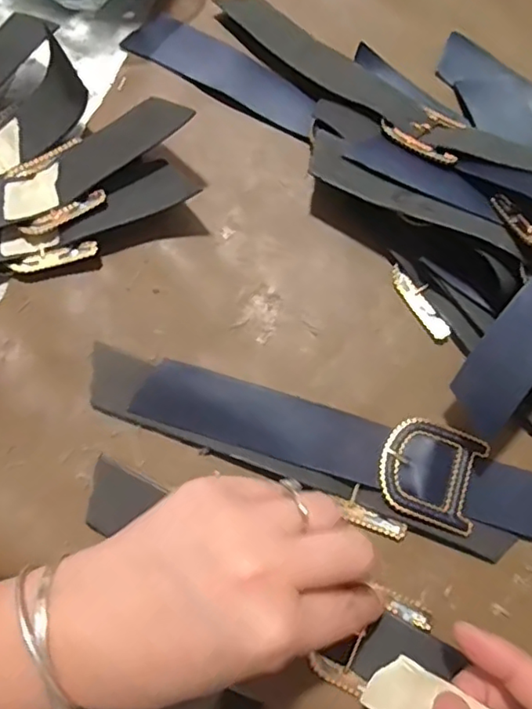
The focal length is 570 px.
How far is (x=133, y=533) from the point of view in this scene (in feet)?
0.741

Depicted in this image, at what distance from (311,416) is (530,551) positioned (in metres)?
0.124

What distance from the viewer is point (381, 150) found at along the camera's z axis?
0.988ft

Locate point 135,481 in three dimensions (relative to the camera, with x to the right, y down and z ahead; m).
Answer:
(-0.064, 0.062, 0.283)

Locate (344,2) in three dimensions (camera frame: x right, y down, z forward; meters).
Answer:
(0.048, -0.213, 0.344)

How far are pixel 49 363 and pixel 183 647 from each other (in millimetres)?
162

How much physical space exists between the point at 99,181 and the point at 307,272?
118 mm

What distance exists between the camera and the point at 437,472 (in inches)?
10.98

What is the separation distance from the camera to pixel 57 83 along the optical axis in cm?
30.7

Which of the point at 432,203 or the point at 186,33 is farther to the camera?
the point at 186,33

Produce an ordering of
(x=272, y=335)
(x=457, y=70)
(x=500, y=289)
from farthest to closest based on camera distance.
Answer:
1. (x=457, y=70)
2. (x=272, y=335)
3. (x=500, y=289)

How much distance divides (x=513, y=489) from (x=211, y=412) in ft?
0.507

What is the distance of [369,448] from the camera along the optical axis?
11.32 inches

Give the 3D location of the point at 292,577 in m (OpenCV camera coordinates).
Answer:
(0.010, 0.080, 0.206)

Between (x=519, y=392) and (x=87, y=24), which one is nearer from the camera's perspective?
(x=519, y=392)

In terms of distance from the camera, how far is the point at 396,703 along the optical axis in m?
0.231

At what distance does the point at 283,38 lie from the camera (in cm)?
34.1

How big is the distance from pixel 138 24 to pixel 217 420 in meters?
0.245

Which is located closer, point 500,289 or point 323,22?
point 500,289

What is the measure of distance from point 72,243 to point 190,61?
0.423ft

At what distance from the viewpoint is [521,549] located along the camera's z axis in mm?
278

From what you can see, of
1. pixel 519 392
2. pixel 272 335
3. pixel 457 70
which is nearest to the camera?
pixel 519 392

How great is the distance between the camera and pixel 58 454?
0.945ft
